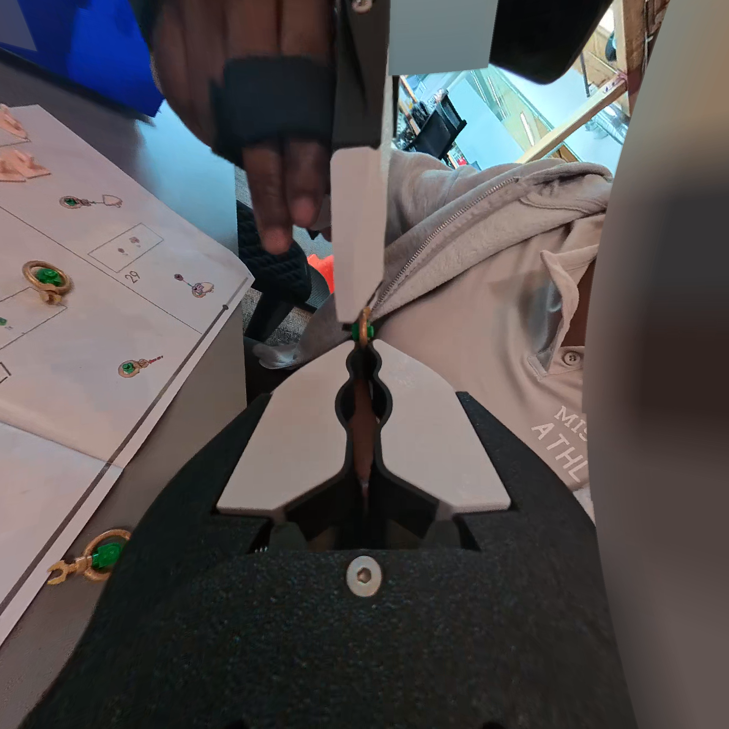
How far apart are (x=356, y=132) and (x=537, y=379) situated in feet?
0.793

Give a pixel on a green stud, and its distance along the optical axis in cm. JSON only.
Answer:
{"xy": [355, 332], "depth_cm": 13.5}

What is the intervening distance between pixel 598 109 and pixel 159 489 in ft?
19.262

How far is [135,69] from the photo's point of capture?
241 mm

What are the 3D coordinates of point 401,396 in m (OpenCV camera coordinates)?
(0.011, 0.010, 0.094)

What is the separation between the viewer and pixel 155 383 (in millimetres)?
181

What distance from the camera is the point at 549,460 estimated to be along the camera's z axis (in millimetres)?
248

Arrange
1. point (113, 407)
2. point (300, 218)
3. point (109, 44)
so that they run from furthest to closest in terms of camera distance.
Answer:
point (109, 44)
point (113, 407)
point (300, 218)

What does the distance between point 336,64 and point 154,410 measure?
0.597ft

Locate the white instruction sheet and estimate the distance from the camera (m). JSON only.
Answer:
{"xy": [118, 335], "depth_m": 0.179}

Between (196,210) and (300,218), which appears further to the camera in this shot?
(196,210)

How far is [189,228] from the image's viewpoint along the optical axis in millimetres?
260

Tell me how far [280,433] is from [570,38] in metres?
0.193

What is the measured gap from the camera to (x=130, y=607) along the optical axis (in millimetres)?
50

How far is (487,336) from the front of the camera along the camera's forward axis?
0.288 metres

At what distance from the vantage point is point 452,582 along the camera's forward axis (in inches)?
1.92

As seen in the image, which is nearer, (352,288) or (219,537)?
(219,537)

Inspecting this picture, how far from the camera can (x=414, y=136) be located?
8.803ft

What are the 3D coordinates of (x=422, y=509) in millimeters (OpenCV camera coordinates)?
(13, 32, 67)
